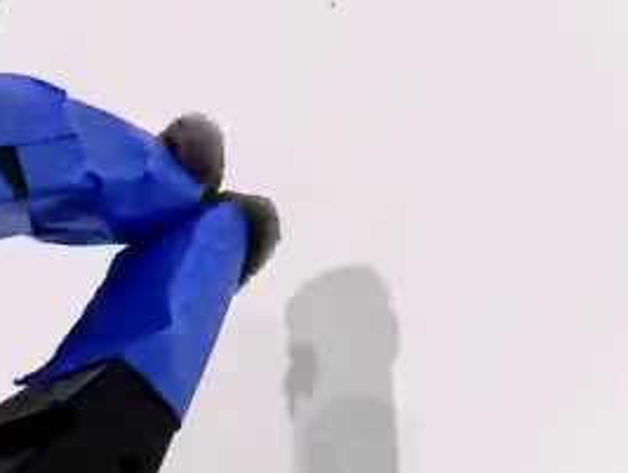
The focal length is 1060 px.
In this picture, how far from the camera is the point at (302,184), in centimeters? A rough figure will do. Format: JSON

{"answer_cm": 17}

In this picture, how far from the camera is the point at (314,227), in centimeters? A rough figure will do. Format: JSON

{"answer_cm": 17}

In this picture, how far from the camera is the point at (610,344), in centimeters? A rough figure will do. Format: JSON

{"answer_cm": 13}

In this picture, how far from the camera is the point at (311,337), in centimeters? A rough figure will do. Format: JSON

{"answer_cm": 16}

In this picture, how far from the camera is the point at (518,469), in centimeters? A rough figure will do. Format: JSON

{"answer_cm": 14}

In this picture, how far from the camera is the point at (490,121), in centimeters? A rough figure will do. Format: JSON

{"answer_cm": 15}

